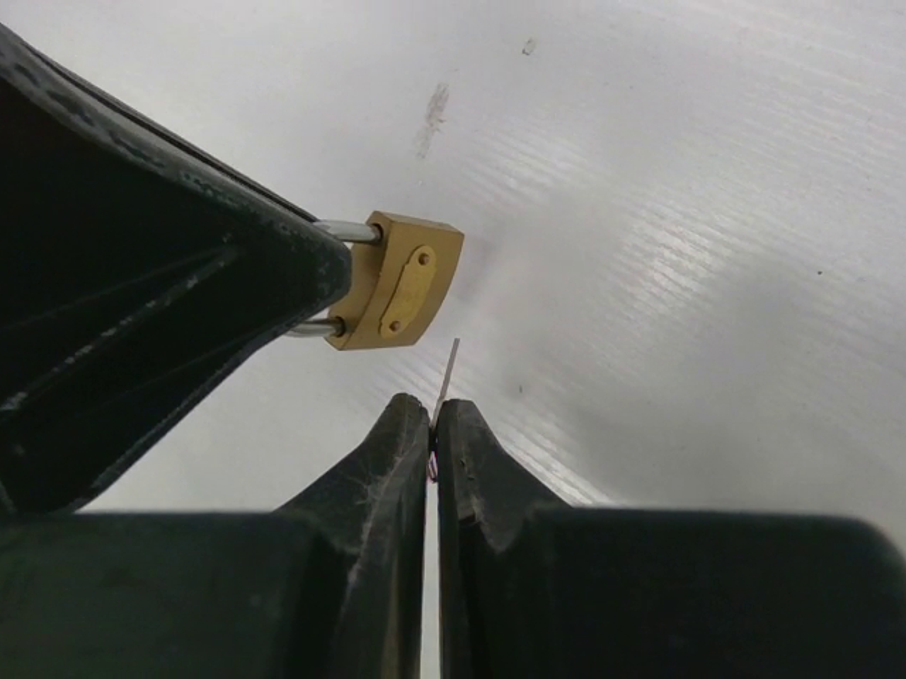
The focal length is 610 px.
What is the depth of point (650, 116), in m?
0.179
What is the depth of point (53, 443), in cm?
8.9
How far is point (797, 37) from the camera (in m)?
0.163
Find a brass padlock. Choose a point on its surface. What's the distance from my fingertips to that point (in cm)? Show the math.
Where the fingertips would meet: at (433, 411), depth: about 14.9 cm
Brass padlock: at (405, 265), depth: about 15.7 cm
Ahead = object depth - fingertip depth = 15.7 - 14.9 = 0.8 cm
Right of the fingertips: about -0.7 cm
Down from the fingertips: about -3.7 cm
Total distance = sqrt(ahead^2 + right^2 + down^2) = sqrt(0.8^2 + (-0.7)^2 + (-3.7)^2) = 3.8 cm
